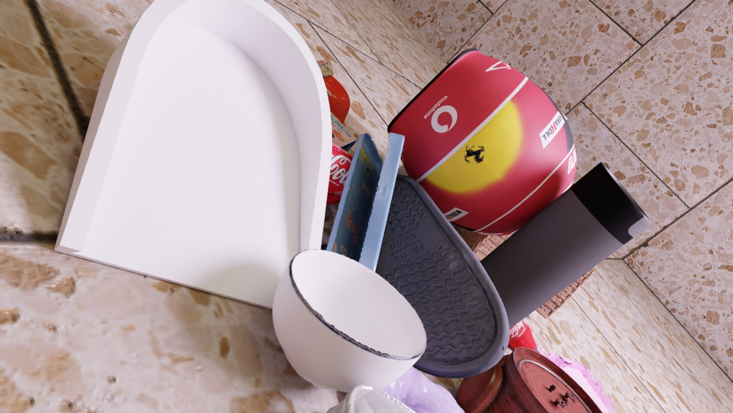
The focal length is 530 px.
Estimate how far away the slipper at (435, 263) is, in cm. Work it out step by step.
Edges: (399, 175), (478, 373)
Actual span across the view ≈ 22.2 cm
Span in the image = √((478 − 399)² + (373 − 175)²) = 213 px
Depth = focal length × actual span / span in the image = 530 × 22.2 / 213 = 55.2 cm
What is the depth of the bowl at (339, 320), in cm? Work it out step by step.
Edges: (272, 322), (422, 323)
Actual span across the view ≈ 10.9 cm
Span in the image = √((422 − 272)² + (323 − 322)²) = 150 px
Depth = focal length × actual span / span in the image = 530 × 10.9 / 150 = 38.5 cm
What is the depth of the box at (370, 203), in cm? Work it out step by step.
Edges: (394, 133), (361, 264)
Actual span across the view ≈ 13.7 cm
Span in the image = √((394 − 361)² + (264 − 133)²) = 135 px
Depth = focal length × actual span / span in the image = 530 × 13.7 / 135 = 53.8 cm
